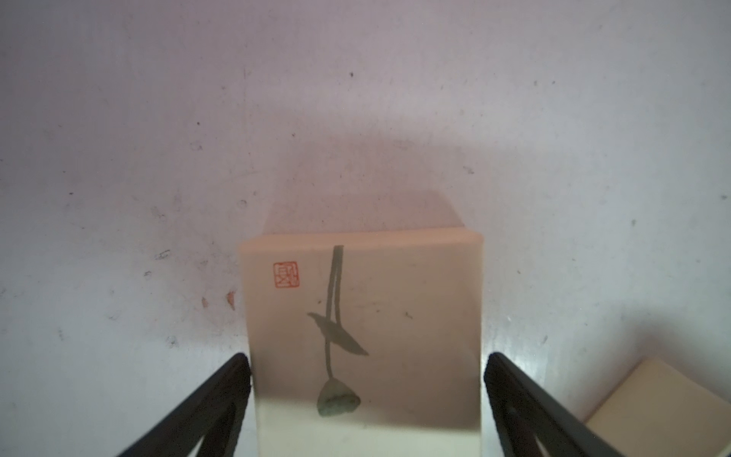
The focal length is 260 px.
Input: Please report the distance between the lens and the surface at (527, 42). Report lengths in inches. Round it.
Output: Roughly 4 in
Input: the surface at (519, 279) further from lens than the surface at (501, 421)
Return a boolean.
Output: True
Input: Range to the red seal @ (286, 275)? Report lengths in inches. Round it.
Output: Roughly 3 in
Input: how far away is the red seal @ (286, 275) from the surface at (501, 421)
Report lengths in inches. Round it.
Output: Roughly 3 in
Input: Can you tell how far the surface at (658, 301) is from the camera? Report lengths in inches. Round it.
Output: Roughly 4 in
